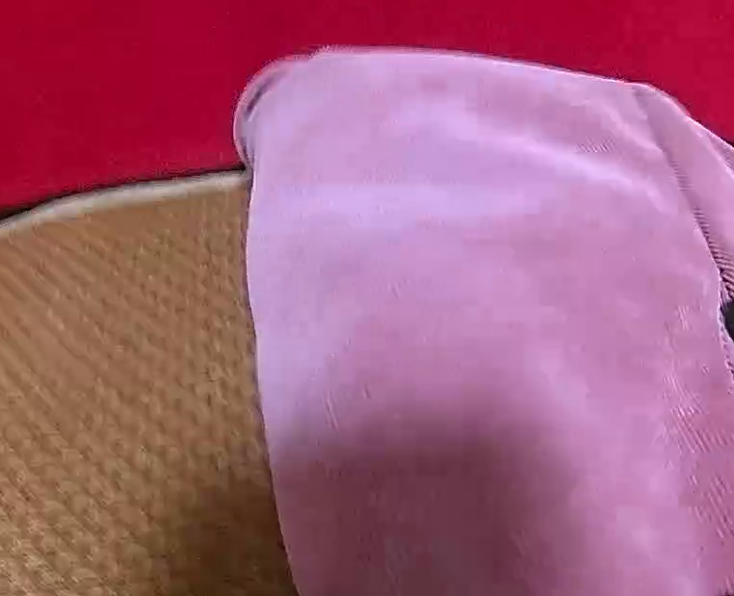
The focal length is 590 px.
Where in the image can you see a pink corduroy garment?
(510,380)

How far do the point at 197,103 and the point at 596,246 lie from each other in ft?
1.04

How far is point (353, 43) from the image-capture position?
15.46 inches

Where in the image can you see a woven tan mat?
(28, 400)

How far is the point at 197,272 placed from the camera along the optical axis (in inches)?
11.51

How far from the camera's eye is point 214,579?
0.17 metres

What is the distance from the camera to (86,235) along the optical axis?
1.091 ft

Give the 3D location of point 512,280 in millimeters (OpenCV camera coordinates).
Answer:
(38, -5, 154)

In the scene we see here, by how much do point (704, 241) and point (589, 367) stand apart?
64 millimetres

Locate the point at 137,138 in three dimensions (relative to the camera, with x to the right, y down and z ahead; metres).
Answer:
(-0.163, -0.117, 0.385)

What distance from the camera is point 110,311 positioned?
27.5 cm

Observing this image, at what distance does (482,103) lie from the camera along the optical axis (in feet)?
0.68

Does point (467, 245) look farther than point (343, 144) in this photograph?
No

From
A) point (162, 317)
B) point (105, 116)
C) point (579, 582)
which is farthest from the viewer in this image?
point (105, 116)

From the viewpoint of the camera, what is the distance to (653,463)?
0.372 feet

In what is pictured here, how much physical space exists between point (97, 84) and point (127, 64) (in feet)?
0.08

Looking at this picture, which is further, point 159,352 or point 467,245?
point 159,352

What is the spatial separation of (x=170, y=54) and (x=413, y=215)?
0.30 m

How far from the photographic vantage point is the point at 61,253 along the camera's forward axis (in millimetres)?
322
